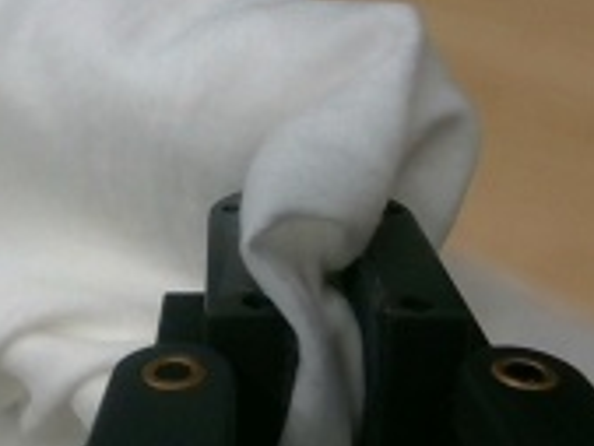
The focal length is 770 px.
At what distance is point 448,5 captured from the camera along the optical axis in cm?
36.5

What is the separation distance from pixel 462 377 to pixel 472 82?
261 millimetres

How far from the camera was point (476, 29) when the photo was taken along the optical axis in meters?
0.347

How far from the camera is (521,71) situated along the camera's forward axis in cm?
32.1

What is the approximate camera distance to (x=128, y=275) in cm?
13.2

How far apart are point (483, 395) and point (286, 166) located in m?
0.034

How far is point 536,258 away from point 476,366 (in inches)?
7.27

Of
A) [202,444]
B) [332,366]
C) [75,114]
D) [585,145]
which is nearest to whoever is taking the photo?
[202,444]

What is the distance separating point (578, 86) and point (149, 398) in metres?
0.281

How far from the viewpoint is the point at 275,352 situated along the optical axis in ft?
0.262

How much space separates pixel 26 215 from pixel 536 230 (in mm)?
175

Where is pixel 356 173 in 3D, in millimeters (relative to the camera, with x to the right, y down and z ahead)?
(7, -6, 91)

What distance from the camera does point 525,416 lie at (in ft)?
0.223

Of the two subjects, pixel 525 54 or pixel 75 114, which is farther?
pixel 525 54

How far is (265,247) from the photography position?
0.087 meters

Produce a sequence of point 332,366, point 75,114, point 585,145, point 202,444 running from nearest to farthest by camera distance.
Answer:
point 202,444, point 332,366, point 75,114, point 585,145

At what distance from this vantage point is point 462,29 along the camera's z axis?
0.349 m

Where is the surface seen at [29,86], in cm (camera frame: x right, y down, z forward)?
(-4.7, -2.4, 13.0)

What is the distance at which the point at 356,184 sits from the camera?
91 millimetres

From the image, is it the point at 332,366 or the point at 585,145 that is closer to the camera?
the point at 332,366

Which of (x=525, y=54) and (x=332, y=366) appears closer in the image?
(x=332, y=366)

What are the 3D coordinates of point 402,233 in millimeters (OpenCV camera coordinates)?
(13, 1, 96)
